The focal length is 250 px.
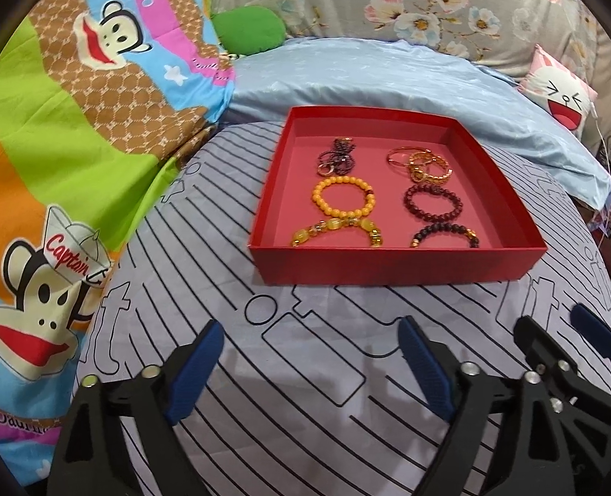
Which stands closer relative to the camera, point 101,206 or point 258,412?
point 258,412

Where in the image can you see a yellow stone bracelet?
[335, 234]

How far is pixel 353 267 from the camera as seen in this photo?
162mm

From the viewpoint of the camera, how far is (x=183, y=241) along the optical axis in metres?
0.225

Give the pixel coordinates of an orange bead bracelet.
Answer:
(342, 200)

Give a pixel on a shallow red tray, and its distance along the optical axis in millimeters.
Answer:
(387, 268), 160 millimeters

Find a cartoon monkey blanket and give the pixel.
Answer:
(68, 150)

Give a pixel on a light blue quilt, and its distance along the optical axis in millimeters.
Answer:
(387, 82), 406 millimeters

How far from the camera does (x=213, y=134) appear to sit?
415 millimetres

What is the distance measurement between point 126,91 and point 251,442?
0.483 meters

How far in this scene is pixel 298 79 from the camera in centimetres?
41.5

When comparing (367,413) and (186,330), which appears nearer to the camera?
(367,413)

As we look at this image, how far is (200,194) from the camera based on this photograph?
268mm

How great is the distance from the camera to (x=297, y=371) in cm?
15.0

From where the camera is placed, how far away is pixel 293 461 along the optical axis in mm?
113

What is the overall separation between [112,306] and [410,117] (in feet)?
1.392

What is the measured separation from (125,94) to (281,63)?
45.0 centimetres

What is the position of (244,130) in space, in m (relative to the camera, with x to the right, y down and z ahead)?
(-0.100, -0.194, 0.363)

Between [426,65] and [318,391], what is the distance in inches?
37.05

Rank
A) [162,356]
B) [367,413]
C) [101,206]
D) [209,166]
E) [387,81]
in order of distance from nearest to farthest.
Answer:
[367,413] → [162,356] → [101,206] → [209,166] → [387,81]

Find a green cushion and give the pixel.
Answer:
(249, 28)

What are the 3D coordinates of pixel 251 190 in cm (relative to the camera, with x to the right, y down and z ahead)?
(-6.0, -6.5, 26.4)

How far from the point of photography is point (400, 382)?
0.457 ft
